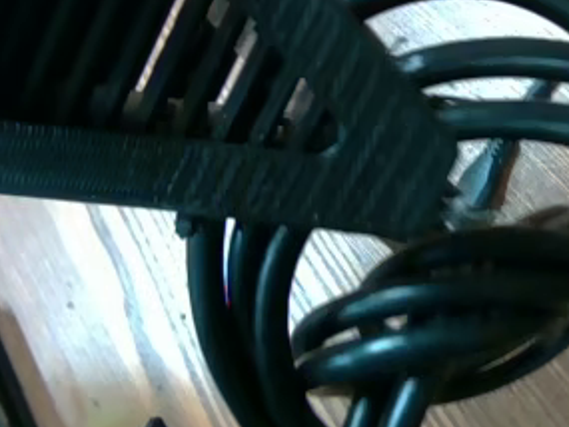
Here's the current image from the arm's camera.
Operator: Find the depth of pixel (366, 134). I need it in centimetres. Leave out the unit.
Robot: 8.1
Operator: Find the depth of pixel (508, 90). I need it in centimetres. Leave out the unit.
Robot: 26.0
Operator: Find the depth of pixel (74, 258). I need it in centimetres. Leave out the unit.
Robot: 41.0
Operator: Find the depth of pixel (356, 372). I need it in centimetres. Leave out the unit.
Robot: 9.6
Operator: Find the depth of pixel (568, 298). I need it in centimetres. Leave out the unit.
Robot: 9.3
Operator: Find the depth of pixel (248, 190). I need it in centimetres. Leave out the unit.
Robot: 8.4
